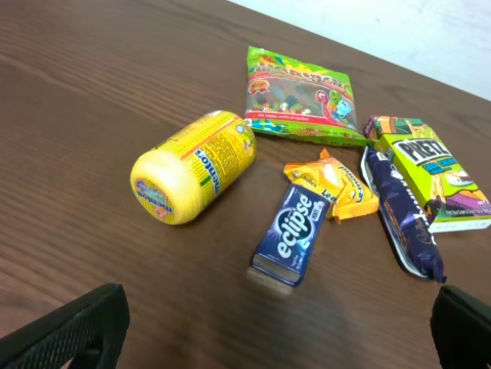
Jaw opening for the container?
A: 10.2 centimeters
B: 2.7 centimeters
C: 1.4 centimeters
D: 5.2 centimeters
D

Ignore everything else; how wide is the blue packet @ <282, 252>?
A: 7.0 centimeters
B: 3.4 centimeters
B

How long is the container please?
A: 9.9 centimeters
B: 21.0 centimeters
A

